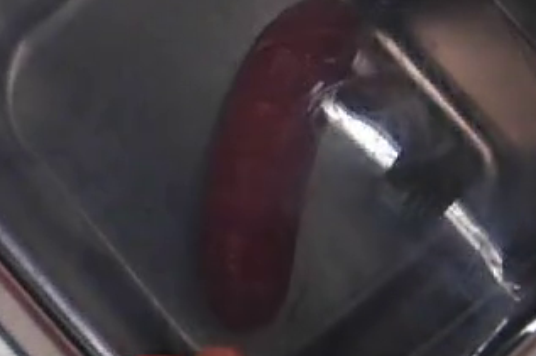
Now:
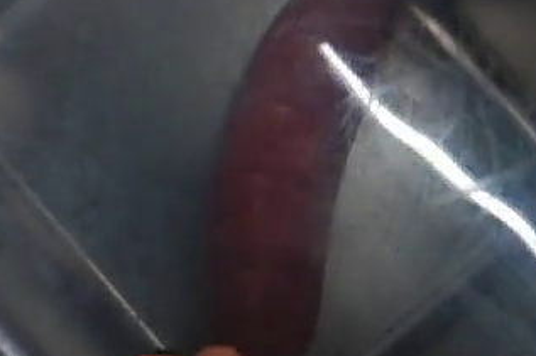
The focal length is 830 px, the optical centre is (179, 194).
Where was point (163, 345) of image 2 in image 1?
[162, 308]
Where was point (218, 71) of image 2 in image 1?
[212, 80]
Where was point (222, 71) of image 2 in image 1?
[215, 80]
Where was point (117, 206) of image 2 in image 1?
[125, 190]
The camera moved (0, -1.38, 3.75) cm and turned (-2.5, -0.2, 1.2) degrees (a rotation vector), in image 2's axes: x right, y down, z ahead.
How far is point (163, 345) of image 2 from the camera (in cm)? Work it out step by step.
Same point in image 1: (162, 308)
Lens distortion: small
With the camera's turn undone = (162, 308) rotated by (2.5, 0.2, -1.2) degrees = (167, 272)
Disparity in y = 272 − 345 = -73 px
Pixels from centre = 272 − 194 = 78 px
Depth = (focal length × move down − pixels from centre × move ahead) / disparity = (830 × (-1.38) − 78 × 3.75) / (-73) = (-1145.4 − 292.5) / (-73) = -1437.9 / (-73) = 19.7 cm
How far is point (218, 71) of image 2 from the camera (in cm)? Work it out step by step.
Same point in image 1: (212, 80)
Lens distortion: small
With the camera's turn undone = (212, 80) rotated by (2.5, 0.2, -1.2) degrees = (212, 42)
Disparity in y = 42 − 71 = -29 px
Pixels from centre = 42 − 194 = -152 px
Depth = (focal length × move down − pixels from centre × move ahead) / disparity = (830 × (-1.38) − (-152) × 3.75) / (-29) = (-1145.4 − (-570)) / (-29) = -575.4 / (-29) = 19.8 cm
